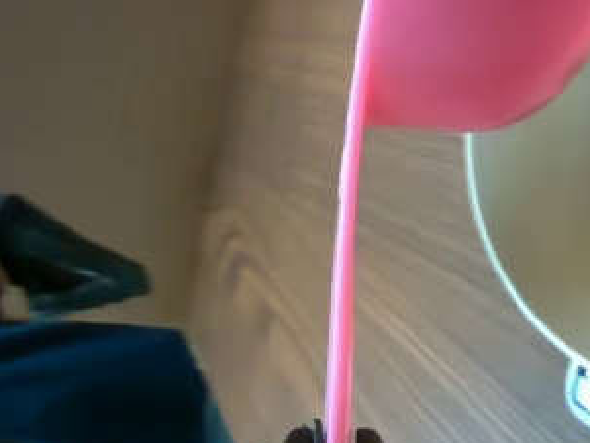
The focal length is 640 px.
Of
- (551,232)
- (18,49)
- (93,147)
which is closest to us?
(551,232)

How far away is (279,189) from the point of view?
68.2cm

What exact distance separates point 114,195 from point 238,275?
0.237 m

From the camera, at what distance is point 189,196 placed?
932mm

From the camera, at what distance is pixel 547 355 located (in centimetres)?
31.0

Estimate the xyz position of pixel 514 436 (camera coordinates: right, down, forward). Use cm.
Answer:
(11.6, 11.3, 32.7)

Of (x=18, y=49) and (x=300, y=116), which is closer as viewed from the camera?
(x=300, y=116)

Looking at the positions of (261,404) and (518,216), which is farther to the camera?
(261,404)

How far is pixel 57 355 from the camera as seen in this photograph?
108.0 centimetres

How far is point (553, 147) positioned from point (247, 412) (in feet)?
1.818

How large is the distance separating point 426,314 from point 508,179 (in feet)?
0.677

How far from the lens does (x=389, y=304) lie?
45.4 centimetres

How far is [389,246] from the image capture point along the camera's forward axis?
46.2 cm

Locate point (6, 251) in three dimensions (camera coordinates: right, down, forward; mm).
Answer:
(-132, 14, 301)

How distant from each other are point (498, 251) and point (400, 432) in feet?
0.846

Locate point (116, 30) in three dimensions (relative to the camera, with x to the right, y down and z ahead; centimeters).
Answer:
(-22.9, -24.7, 83.9)

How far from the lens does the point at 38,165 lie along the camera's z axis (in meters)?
0.859

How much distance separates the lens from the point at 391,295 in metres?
0.455

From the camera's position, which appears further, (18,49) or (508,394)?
(18,49)

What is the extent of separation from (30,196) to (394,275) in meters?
0.594

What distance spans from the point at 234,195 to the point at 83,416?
534mm

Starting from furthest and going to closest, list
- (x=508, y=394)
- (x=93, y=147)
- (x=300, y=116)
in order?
1. (x=93, y=147)
2. (x=300, y=116)
3. (x=508, y=394)

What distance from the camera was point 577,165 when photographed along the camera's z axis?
0.226 m
